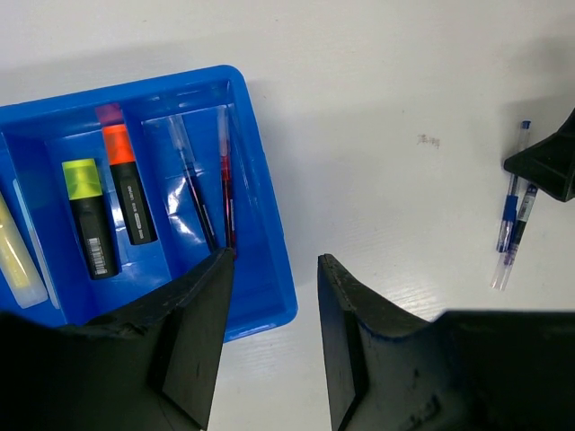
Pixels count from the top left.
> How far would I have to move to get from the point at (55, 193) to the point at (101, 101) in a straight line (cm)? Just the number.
10.9
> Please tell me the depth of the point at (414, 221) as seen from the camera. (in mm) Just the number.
380
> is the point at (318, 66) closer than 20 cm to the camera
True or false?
False
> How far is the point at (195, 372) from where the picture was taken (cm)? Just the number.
9.4
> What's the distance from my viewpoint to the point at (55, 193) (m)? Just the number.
0.296
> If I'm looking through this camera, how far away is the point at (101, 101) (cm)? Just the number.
23.7
